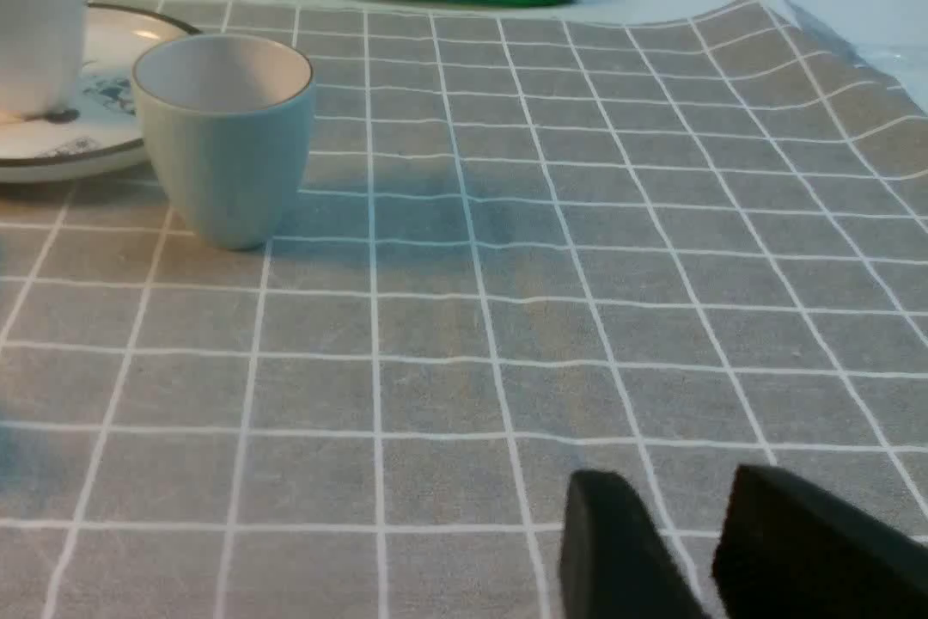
Query: In a horizontally flipped, selfie-style version of this photo, is the cup on the left or right?
Result: right
Query: Which half of the picture would contain the cup, left or right, after a flip that keeps the left and right edges where they are?
Result: left
